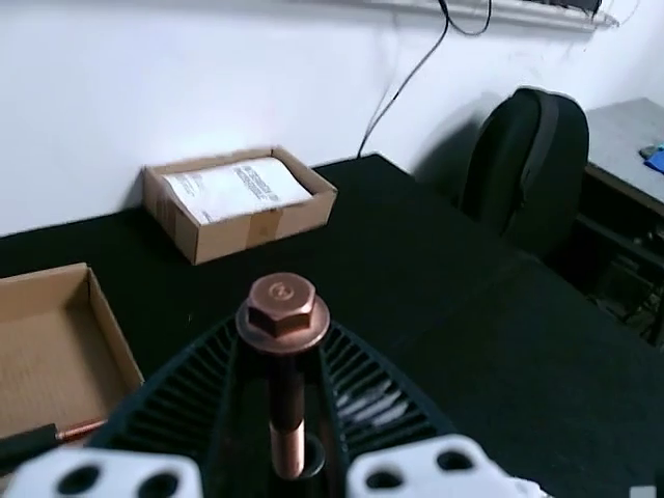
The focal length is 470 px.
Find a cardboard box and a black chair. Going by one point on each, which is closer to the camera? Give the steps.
Cardboard box: at (57, 359), depth: about 34.2 cm
Black chair: at (525, 167), depth: about 95.9 cm
Compare the depths: 34.2 < 95.9
Closer: cardboard box
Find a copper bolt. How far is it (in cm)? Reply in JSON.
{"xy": [282, 311], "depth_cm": 10.8}
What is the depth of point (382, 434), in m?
0.084
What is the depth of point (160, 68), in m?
0.431
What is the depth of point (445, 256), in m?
0.604
